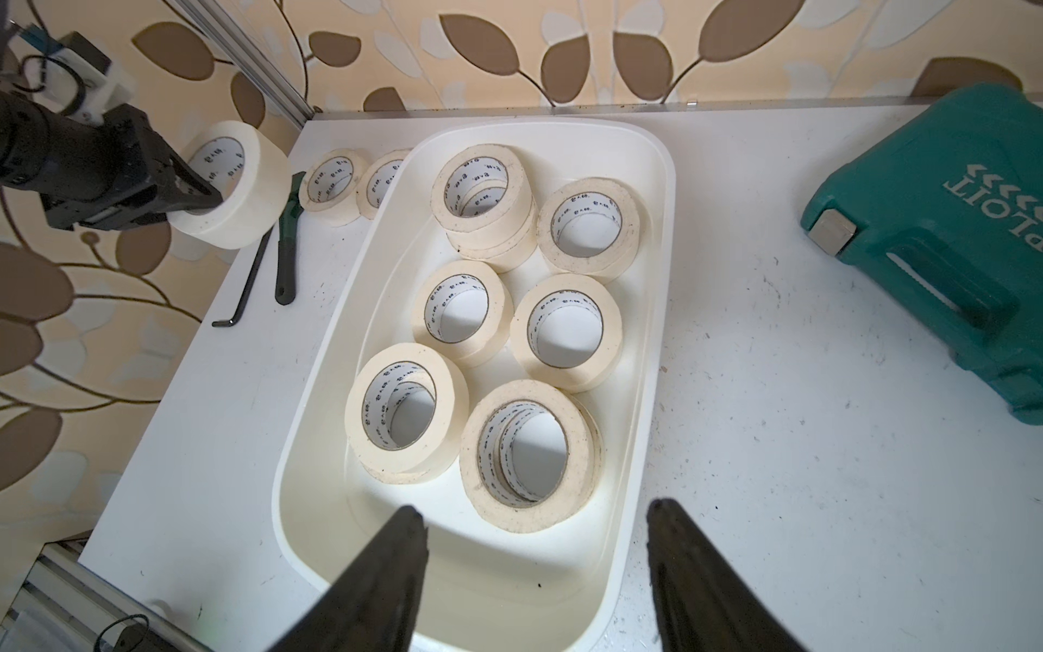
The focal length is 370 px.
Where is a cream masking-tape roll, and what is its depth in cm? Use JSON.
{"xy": [230, 155], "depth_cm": 34.5}
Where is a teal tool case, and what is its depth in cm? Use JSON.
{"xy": [929, 213], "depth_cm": 31.7}
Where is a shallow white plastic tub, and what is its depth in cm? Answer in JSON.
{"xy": [516, 591], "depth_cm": 33.9}
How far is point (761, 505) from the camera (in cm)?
31.8
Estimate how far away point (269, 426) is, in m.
0.476
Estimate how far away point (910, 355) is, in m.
0.327
